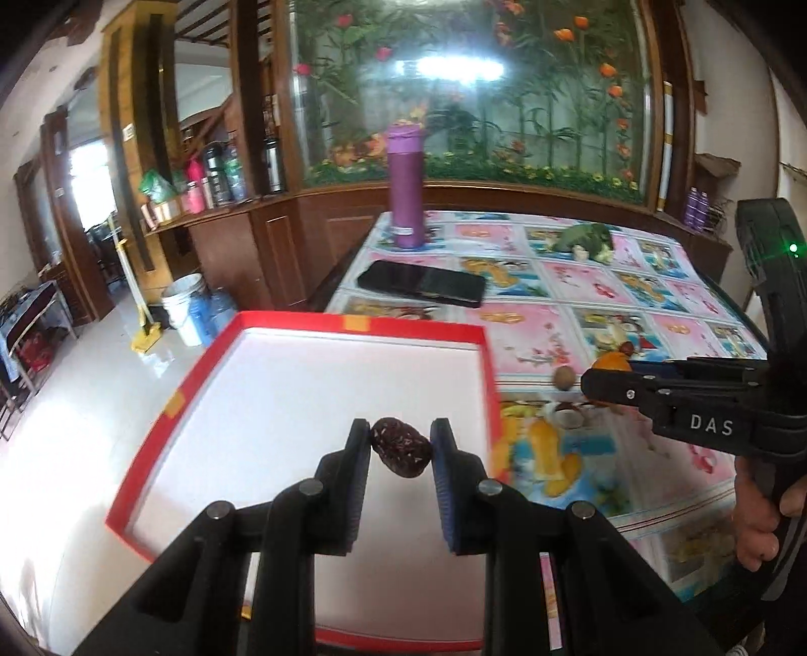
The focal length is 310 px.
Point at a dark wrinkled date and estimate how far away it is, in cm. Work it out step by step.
Position in the image: (402, 447)
Edge pixels: (384, 464), (414, 428)
Apparent span = sqrt((414 - 384)^2 + (464 - 428)^2) = 47 px
Actual span ≈ 1.8 cm
Depth = focal length * actual span / apparent span = 310 * 1.8 / 47 = 11.9 cm
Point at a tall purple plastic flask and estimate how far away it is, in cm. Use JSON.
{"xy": [404, 140], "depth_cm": 41.8}
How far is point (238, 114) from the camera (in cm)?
103.2
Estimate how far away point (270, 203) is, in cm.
126.1
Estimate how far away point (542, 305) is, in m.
0.37
